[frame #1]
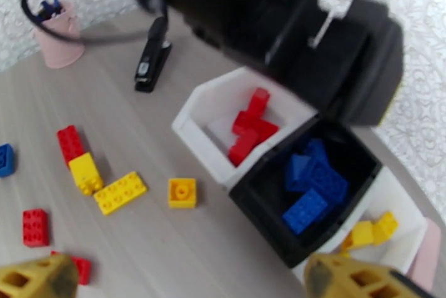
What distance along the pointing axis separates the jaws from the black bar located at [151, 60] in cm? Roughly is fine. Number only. 38
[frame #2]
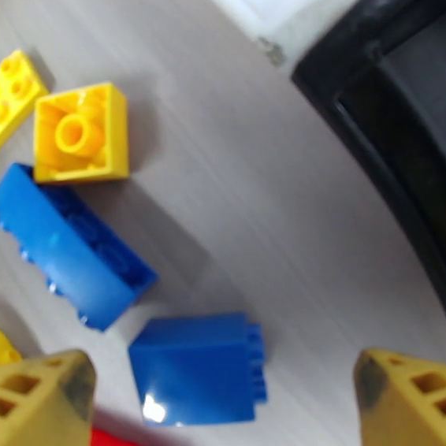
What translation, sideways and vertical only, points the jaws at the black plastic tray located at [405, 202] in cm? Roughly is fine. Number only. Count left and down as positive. [-5, -5]
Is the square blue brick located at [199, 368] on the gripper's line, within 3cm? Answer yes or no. Yes.
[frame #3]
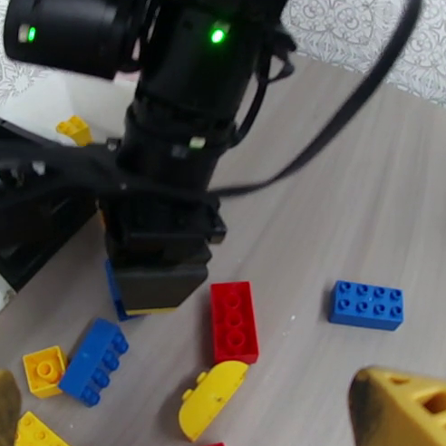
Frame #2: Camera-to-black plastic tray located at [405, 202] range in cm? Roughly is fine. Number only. 9
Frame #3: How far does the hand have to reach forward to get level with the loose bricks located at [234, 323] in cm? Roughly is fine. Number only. 15
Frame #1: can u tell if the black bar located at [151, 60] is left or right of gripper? left
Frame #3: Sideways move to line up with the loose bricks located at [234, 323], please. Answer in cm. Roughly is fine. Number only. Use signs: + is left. -4
